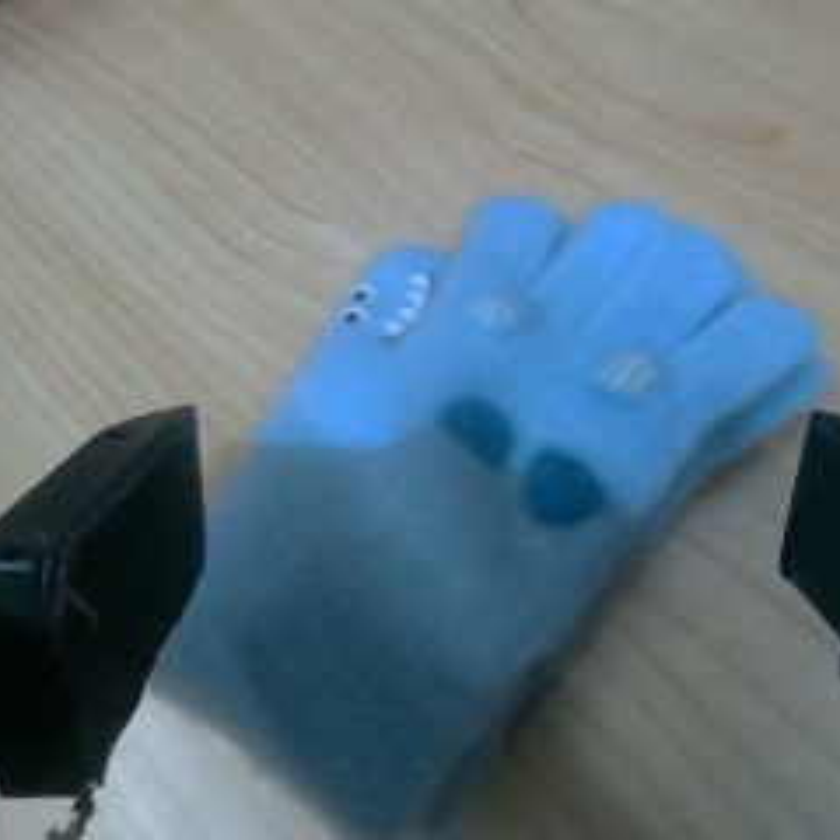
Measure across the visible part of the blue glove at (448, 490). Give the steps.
Real size: about 13.1 cm
Endpoints: (232, 734), (686, 224)
Size in the image = sqrt((686 - 232)^2 + (734 - 224)^2) = 683 px
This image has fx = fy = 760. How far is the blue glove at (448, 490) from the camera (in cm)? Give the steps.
Distance = focal length * real size / size in the image = 760 * 13.1 / 683 = 14.6 cm
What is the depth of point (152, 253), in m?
0.19
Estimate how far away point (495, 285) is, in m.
0.15
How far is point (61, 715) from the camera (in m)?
0.07
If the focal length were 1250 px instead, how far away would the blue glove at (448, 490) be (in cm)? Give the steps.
Distance = focal length * real size / size in the image = 1250 * 13.1 / 683 = 24.0 cm
